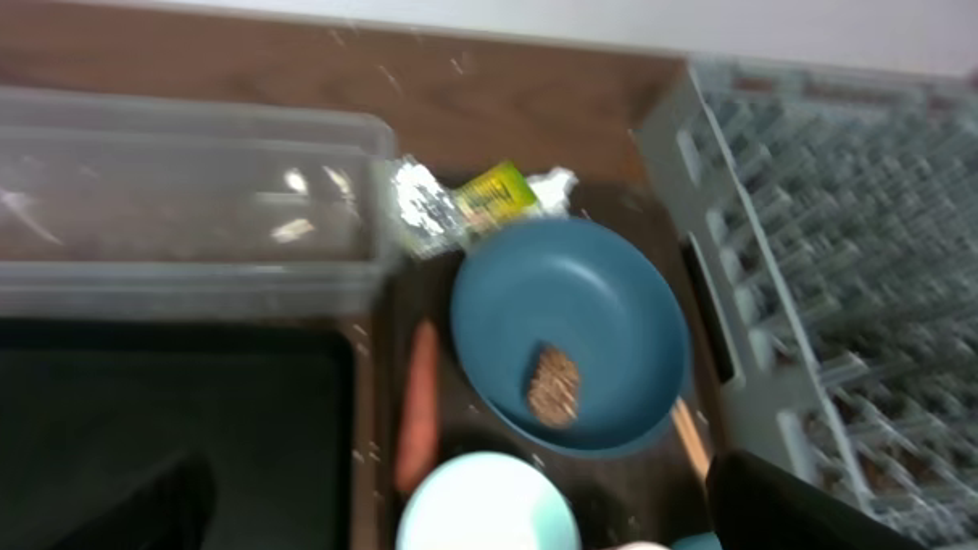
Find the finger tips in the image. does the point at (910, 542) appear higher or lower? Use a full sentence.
The point at (910, 542) is lower in the image.
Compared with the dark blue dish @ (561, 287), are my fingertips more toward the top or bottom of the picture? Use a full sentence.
The fingertips are closer to the bottom edge than the dark blue dish @ (561, 287).
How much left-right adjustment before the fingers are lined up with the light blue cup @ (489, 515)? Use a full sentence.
Taken left-right from the claw, the light blue cup @ (489, 515) is located 0.016m right.
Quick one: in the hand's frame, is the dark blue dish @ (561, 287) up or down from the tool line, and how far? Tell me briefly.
Move the gripper 0.135m down.
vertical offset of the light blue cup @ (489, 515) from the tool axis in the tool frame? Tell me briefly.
The gripper should go 0.232m down.
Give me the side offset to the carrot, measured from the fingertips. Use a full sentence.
The horizontal offset in the image from the tool tip to the carrot is 0.034m left.
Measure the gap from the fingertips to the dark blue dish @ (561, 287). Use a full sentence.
Distance from the claw tips to the dark blue dish is estimated at 0.394m.
